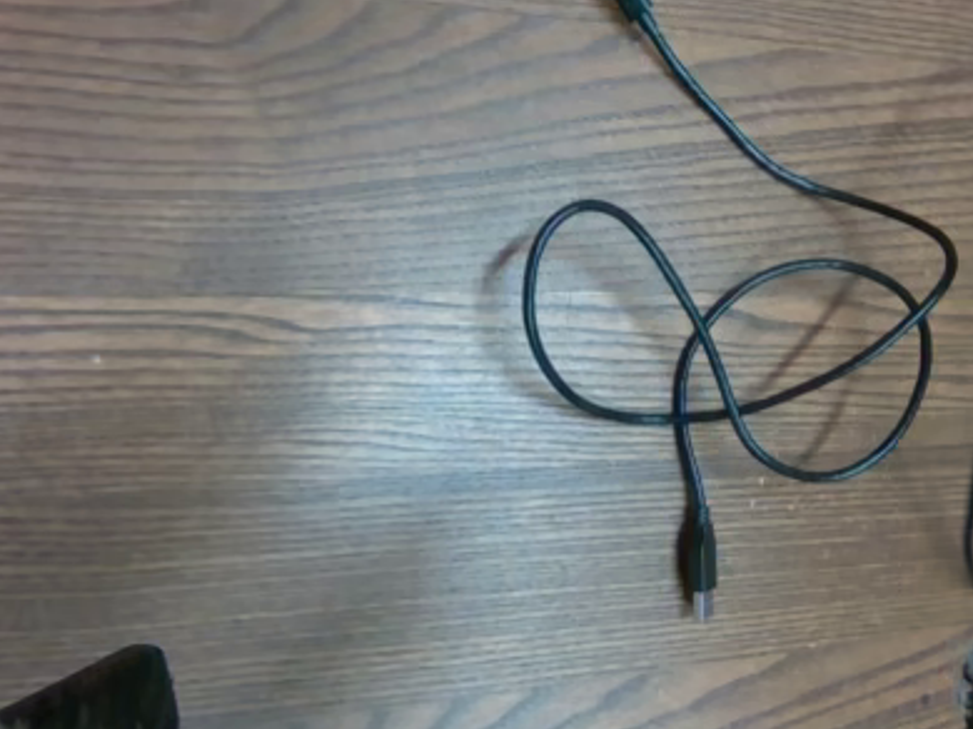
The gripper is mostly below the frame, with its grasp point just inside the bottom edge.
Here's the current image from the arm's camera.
finger-to-small plug at [697, 525] gap: 0.265m.
